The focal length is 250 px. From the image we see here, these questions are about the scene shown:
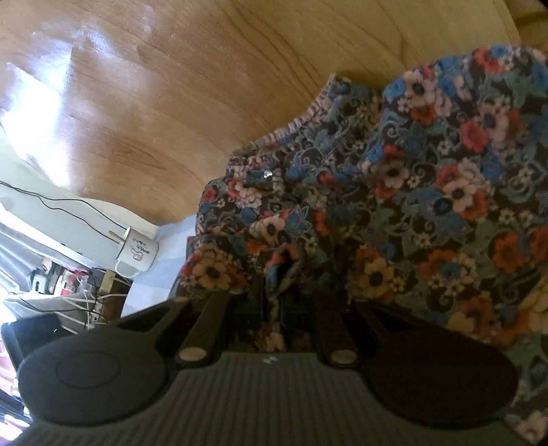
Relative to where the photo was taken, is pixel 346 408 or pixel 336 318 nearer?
pixel 346 408

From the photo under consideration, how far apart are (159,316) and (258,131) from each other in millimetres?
207

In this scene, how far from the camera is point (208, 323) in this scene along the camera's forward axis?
0.07 metres

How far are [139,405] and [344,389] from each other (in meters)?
0.04

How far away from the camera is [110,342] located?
0.06 m

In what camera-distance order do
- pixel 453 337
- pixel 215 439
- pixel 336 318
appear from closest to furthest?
pixel 215 439
pixel 453 337
pixel 336 318

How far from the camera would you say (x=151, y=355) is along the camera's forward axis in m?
0.05

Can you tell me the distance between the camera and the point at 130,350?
0.174 ft

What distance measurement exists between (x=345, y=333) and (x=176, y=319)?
0.168 ft

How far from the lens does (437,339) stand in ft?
0.18

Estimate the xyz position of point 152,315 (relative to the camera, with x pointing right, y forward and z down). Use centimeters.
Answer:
(-3.9, 7.4, 3.0)

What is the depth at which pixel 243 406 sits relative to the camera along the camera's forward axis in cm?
4.1

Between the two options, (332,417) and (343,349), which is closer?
(332,417)

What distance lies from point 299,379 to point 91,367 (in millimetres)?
50

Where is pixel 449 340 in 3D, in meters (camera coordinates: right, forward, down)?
(0.052, 0.054, 0.034)

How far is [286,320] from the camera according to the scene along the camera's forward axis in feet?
0.29

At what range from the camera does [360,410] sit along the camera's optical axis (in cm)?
3.8

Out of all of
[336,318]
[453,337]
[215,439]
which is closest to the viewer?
[215,439]

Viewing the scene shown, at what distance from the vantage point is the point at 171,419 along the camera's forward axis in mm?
35

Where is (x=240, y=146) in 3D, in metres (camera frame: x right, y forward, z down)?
(-0.031, 0.259, -0.081)

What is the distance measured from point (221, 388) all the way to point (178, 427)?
1.4 cm
